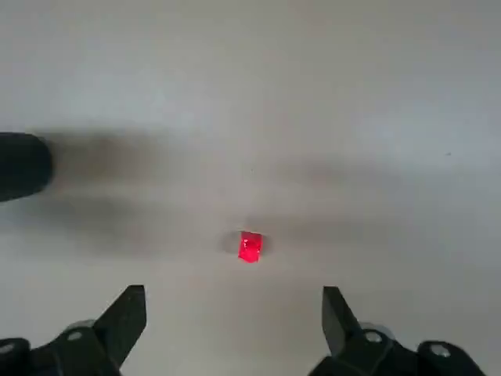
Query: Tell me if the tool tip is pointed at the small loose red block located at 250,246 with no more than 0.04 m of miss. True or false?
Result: false
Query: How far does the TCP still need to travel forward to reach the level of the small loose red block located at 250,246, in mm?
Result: Approx. 263 mm.
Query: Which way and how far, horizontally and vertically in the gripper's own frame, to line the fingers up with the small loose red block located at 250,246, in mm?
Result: Right 2 mm / down 58 mm.
